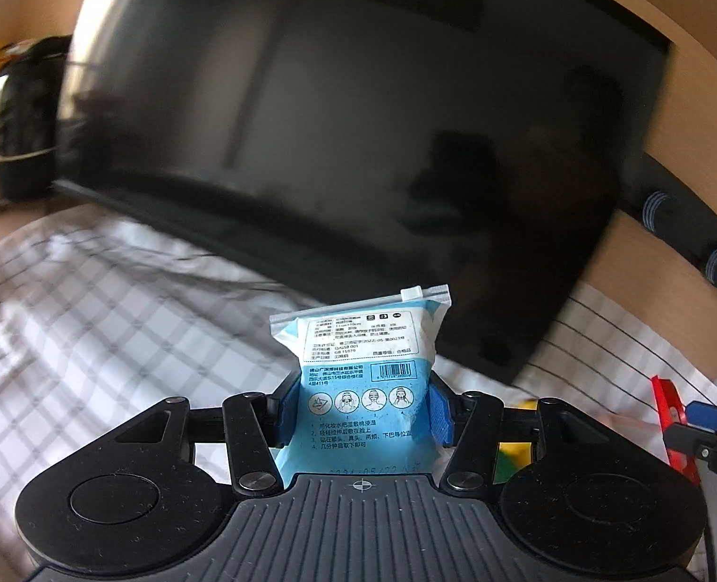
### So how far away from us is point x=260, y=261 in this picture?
366 mm

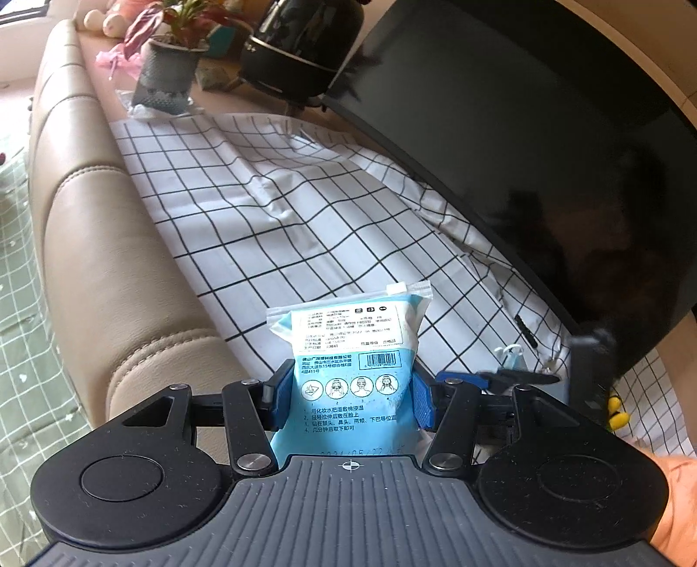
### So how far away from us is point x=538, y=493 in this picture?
47 mm

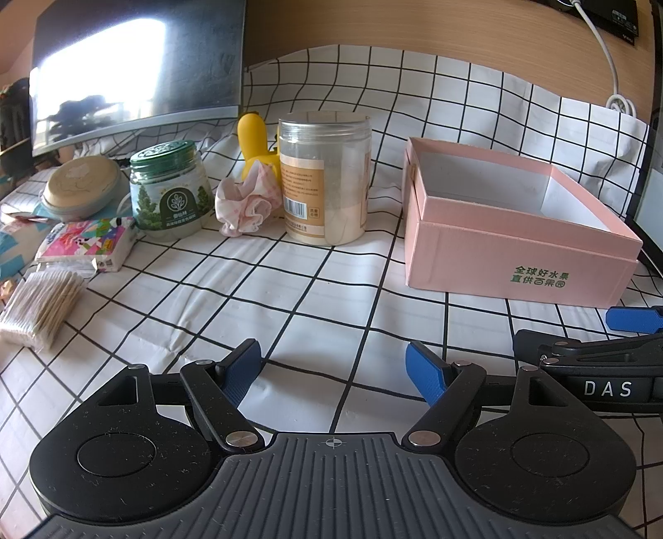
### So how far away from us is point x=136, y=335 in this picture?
172 mm

